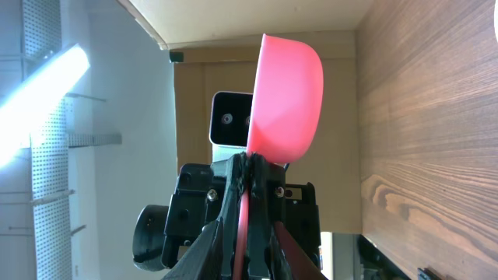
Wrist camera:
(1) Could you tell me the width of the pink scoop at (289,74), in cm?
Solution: 3 cm
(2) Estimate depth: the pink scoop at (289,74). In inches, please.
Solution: 5 in
